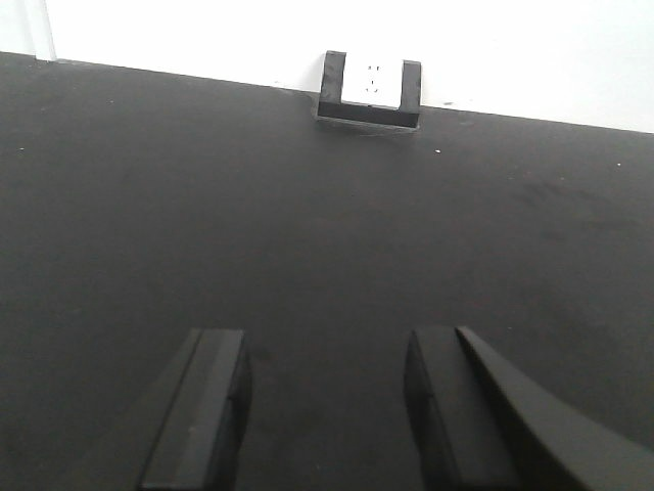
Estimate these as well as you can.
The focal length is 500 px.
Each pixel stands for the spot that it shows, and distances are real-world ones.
The distance of pixel 557,281 from pixel 279,119 is about 17 inches.
Given pixel 39,323 and pixel 557,281, the farther one from the lens is pixel 557,281.
Pixel 66,297 sits 16 inches from the camera.
Of the pair pixel 279,119 and pixel 422,285, the one farther out is pixel 279,119.
The estimated depth of pixel 190,56 from the camera is 31 inches.
The camera is separated from pixel 400,467 by 13 inches.
